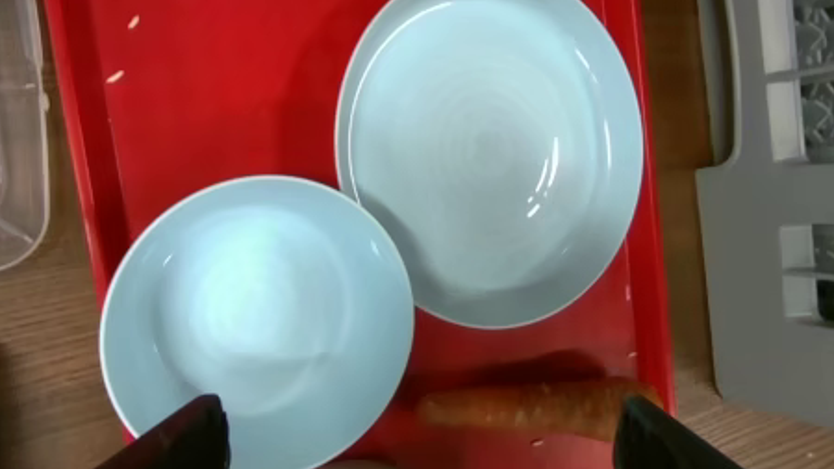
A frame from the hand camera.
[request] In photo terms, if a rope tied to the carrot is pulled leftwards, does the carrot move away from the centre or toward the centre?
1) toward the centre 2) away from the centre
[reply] 1
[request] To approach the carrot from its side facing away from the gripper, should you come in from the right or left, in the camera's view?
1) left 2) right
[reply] 2
